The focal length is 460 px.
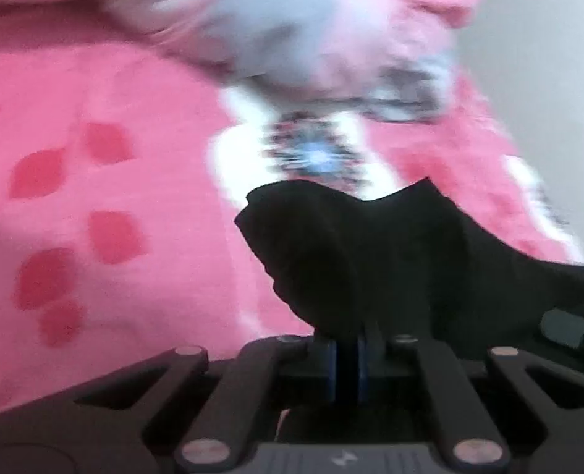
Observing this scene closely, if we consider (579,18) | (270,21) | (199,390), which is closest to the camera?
(199,390)

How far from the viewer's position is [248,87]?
49.0cm

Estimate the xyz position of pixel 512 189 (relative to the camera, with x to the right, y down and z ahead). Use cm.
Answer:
(39.4, -8.3, 75.6)

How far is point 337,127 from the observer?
0.545 metres

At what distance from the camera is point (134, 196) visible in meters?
0.349

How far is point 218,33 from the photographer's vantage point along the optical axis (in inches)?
16.70

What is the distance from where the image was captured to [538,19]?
1547 millimetres

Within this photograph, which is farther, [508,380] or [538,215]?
[538,215]

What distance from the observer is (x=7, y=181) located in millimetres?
291

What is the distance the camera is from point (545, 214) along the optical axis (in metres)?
0.795

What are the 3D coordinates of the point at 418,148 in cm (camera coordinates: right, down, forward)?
(18.1, -12.6, 63.3)

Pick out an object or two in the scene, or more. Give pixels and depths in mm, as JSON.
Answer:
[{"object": "pink floral bed cover", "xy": [30, 170], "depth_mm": 306}]

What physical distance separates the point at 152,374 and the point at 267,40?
0.408 meters

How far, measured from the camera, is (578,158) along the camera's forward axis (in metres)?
1.408

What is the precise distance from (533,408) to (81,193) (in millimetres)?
331

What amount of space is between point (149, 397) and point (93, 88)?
1.223ft

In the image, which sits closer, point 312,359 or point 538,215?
point 312,359

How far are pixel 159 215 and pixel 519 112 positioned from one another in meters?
1.702
